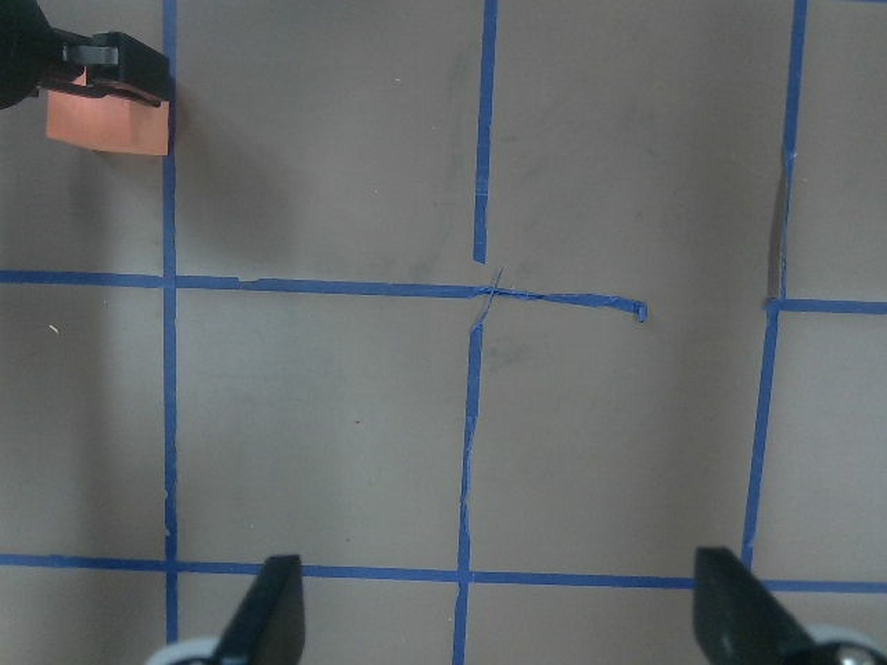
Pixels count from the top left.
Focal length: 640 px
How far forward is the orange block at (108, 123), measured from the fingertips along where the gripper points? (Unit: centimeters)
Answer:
29.3
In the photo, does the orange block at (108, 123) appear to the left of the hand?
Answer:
Yes
